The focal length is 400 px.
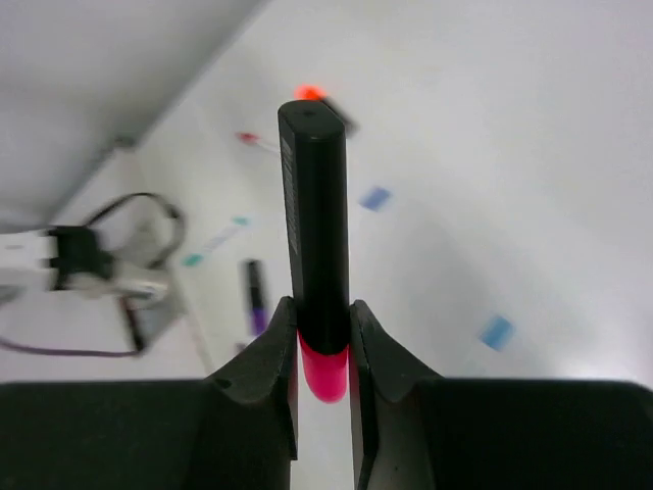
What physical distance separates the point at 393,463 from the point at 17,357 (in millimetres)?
981

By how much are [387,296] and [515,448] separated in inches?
17.03

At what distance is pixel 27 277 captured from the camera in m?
0.494

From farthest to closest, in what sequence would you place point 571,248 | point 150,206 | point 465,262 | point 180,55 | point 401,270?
point 180,55
point 150,206
point 401,270
point 465,262
point 571,248

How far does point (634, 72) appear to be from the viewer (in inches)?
15.39

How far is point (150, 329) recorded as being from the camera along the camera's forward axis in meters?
0.620

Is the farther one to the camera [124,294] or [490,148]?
[124,294]

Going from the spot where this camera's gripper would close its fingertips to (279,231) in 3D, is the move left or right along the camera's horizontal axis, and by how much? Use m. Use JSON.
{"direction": "left", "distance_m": 0.073}

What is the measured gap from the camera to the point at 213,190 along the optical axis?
2.077ft

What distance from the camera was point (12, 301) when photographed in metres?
0.840

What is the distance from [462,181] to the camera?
44.8cm

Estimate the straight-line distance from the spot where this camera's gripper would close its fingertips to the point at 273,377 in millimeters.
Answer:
71

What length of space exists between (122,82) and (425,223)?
2.148 feet

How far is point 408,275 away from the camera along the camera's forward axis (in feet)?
1.488

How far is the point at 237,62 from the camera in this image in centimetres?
67.7

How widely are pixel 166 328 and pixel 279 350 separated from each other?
0.576 metres

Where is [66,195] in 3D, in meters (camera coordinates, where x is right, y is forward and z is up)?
(-0.590, 0.878, 0.120)

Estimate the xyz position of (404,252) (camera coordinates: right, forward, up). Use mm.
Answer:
(81, 461, -3)

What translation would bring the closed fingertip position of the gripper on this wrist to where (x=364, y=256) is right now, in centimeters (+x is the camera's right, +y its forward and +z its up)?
(4.0, 33.5, 1.3)

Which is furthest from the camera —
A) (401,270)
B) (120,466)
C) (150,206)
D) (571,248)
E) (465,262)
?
(150,206)

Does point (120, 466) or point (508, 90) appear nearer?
point (120, 466)

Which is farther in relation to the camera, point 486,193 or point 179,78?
point 179,78

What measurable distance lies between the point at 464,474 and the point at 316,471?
0.484 m

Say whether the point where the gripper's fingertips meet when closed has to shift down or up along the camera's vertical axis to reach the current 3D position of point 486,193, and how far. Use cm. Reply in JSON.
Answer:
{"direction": "up", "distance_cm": 8.3}

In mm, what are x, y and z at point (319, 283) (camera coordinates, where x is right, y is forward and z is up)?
(-4, 110, -9)

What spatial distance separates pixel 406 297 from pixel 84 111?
71.7cm

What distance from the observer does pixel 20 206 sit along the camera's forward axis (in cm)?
84.5
